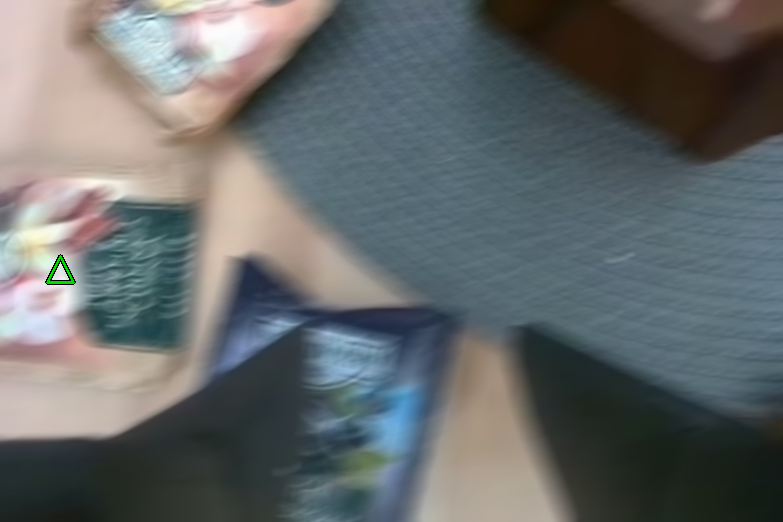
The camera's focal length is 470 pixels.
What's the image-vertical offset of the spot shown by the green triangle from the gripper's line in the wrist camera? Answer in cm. 0.6 cm up
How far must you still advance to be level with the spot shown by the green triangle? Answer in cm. Approx. 3.1 cm
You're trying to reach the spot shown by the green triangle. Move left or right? Left
